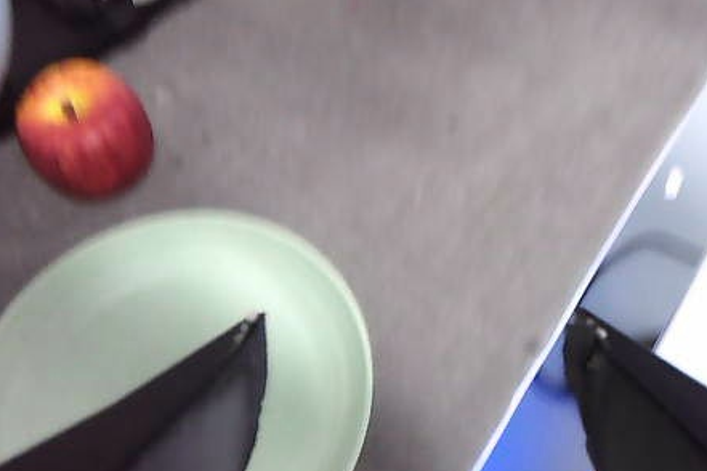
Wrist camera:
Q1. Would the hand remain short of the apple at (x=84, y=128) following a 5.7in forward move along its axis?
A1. Yes

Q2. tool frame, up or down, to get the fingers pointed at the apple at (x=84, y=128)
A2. It's down in the gripper's frame.

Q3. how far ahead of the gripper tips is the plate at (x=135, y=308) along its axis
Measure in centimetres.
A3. 25.0cm from the fingertips.

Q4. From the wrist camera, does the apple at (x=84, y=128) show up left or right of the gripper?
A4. The apple at (x=84, y=128)? left.

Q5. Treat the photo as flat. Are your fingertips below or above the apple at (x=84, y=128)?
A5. In the photo, the fingertips are below the apple at (x=84, y=128).

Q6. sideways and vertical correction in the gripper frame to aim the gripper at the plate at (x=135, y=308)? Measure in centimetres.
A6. Move the gripper 16.1cm left and 13.7cm down.

